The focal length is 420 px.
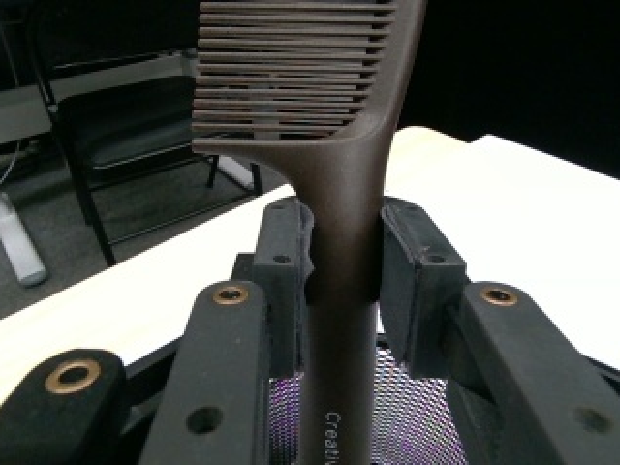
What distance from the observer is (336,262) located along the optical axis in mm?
101

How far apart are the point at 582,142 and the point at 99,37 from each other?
1.061 m

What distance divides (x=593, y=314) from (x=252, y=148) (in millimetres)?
286

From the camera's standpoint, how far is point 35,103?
1274 millimetres

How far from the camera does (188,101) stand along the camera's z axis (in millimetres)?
1100

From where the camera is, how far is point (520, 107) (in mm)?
1072

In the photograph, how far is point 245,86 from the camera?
100mm

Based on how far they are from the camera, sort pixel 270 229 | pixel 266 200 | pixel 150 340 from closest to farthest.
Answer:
pixel 270 229 < pixel 150 340 < pixel 266 200

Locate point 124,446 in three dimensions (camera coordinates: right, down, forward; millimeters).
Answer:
(-27, 31, 61)

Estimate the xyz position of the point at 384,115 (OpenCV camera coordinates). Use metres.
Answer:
(0.017, -0.027, 0.098)

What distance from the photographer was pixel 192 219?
4.493 ft

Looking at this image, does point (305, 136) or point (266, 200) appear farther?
point (266, 200)

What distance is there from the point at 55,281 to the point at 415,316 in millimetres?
1324

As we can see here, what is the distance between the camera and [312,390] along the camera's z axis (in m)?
0.111

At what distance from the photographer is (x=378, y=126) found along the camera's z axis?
98 millimetres

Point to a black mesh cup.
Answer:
[409,427]

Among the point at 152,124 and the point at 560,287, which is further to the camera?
the point at 152,124

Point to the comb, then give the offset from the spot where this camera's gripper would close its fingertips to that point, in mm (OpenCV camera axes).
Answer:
(343, 223), offset (-2, -4, -12)

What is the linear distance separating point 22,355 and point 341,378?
260 millimetres
